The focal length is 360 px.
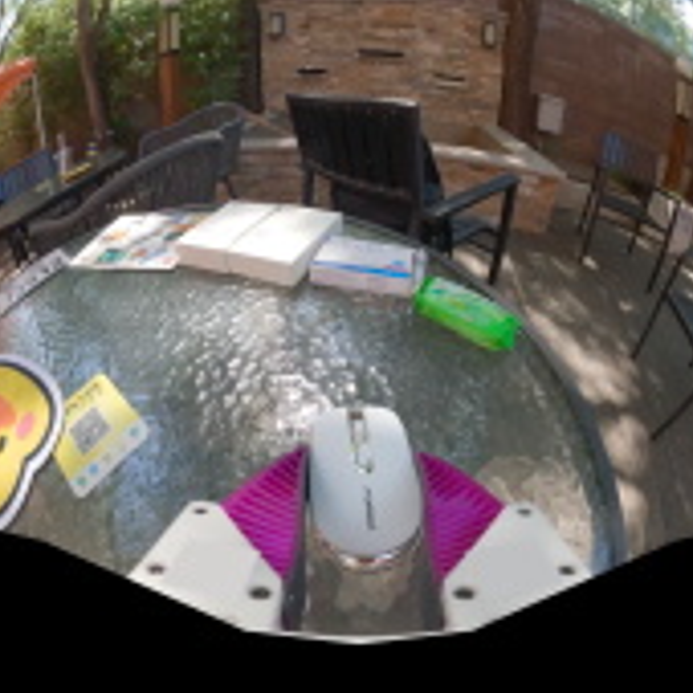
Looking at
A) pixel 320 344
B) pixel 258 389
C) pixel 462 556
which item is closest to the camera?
pixel 462 556

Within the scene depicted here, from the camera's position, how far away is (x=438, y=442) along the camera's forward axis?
0.214 meters

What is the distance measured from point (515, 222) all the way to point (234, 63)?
10.241 feet

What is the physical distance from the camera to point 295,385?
248 mm

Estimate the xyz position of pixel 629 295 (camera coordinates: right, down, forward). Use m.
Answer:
(1.676, -0.268, 1.597)

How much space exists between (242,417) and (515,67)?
402.5 cm

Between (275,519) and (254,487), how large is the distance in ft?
0.064

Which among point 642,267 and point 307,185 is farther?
point 642,267

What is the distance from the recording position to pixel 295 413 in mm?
231

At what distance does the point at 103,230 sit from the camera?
0.452 m

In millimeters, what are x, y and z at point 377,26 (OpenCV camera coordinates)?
(277, -3242, 2501)

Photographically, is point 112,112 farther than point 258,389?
Yes

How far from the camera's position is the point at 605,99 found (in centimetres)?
255.3

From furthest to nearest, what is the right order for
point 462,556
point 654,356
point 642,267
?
point 642,267 > point 654,356 > point 462,556

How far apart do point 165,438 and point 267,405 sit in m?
0.075

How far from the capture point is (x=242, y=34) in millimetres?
2450

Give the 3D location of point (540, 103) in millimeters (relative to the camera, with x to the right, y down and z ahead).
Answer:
(2148, -2662, 2820)

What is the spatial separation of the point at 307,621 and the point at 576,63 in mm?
4809

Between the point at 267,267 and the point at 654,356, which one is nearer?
the point at 267,267

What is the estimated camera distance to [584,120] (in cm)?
285.2

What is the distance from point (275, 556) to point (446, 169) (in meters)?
2.219

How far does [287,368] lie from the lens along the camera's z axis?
0.259 meters

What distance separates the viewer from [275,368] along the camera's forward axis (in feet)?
0.850
